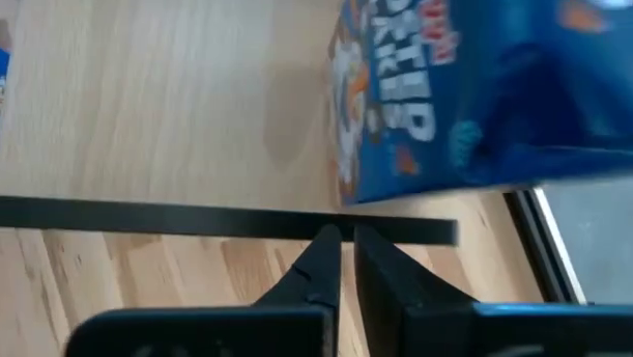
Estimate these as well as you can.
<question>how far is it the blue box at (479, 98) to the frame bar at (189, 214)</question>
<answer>My estimate is 10.4 centimetres.</answer>
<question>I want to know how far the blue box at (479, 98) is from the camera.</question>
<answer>Somewhere near 5.0 centimetres.</answer>
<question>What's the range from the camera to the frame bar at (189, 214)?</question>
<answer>The camera is 12.2 centimetres from the frame bar at (189, 214).</answer>
